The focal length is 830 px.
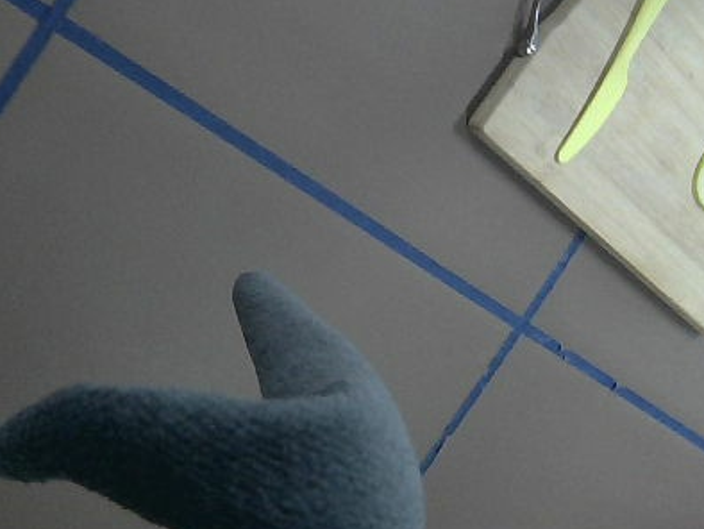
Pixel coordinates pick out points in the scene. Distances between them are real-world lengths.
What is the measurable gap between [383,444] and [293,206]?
403 millimetres

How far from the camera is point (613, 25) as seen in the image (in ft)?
1.831

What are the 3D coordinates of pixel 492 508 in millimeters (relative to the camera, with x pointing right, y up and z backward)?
(113, -196, -690)

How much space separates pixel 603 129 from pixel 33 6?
1.255 feet

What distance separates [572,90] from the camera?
56.2 centimetres

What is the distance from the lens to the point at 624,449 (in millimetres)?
738

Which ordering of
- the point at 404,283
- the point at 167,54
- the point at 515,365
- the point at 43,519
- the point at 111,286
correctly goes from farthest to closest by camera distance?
the point at 515,365
the point at 404,283
the point at 43,519
the point at 111,286
the point at 167,54

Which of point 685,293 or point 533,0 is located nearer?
point 533,0

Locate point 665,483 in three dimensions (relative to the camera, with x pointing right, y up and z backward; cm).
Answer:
(28.3, -19.7, -77.9)

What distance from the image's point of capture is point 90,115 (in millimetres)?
444

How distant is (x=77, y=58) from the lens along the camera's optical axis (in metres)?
0.431

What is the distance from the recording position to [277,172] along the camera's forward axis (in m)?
0.505

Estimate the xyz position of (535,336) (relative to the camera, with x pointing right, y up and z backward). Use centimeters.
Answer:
(14.0, -5.5, -64.7)

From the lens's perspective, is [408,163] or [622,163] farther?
[622,163]

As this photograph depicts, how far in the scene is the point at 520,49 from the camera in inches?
21.35

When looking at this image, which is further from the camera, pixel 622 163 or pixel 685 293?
pixel 685 293

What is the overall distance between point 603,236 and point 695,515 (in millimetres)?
351

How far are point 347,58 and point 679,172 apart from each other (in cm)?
28.7

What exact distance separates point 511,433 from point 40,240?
396 mm

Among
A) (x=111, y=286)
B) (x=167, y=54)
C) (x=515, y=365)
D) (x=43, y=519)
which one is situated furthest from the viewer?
(x=515, y=365)

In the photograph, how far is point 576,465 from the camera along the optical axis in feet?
2.354

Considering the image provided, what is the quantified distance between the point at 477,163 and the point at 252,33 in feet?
0.608

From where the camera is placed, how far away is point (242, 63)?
471 mm
